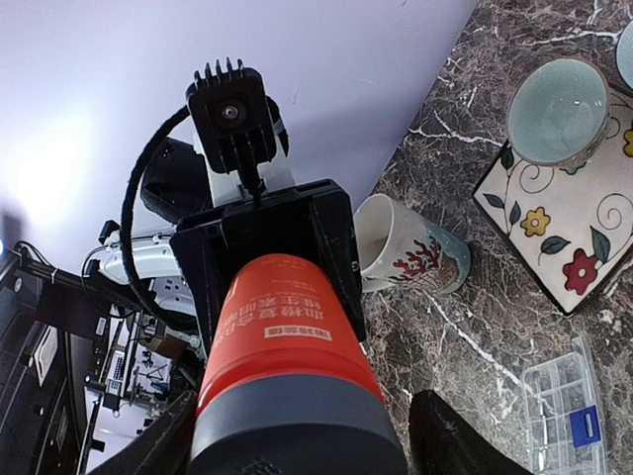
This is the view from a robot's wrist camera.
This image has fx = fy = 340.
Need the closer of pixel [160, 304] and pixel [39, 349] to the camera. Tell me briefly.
Closer: pixel [160, 304]

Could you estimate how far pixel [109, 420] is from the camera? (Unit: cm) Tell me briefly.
271 cm or so.

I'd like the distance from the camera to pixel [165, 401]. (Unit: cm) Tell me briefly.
Looks like 294 cm.

